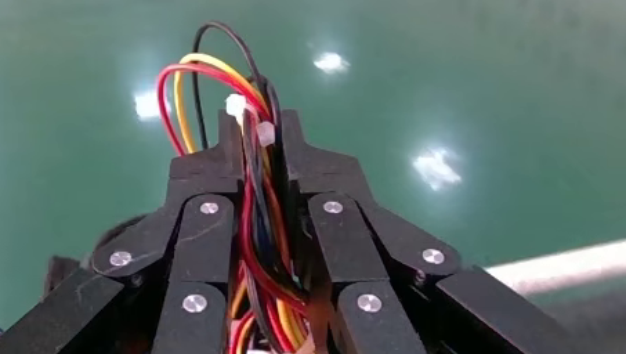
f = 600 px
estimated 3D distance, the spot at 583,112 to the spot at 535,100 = 16cm
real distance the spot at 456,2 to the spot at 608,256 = 247cm
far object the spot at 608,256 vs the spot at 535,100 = the spot at 535,100
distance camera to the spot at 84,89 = 224cm
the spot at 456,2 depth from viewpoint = 287cm
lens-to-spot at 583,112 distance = 223cm
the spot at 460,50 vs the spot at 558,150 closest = the spot at 558,150
